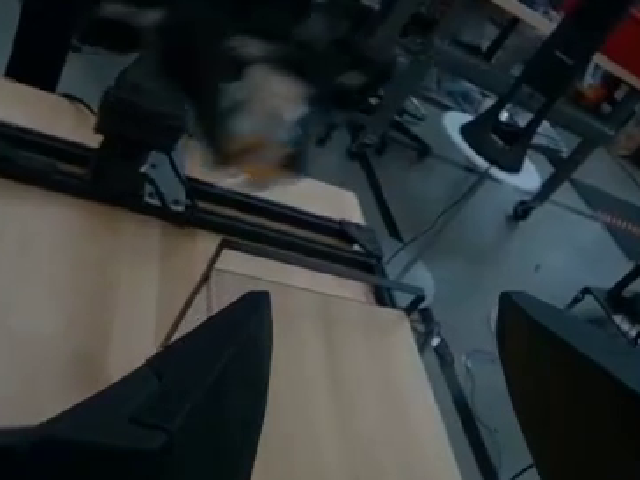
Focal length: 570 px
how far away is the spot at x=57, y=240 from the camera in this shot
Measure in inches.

About 23.5 in.

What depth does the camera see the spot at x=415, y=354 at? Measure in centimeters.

Roughly 51.6 cm.

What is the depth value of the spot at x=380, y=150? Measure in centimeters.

Somewhere near 300.8 cm.

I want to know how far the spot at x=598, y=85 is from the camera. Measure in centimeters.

The spot at x=598, y=85 sits about 287.8 cm away.

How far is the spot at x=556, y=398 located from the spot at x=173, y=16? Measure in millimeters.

Roughly 276 mm in a straight line.

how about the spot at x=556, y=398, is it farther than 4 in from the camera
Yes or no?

No

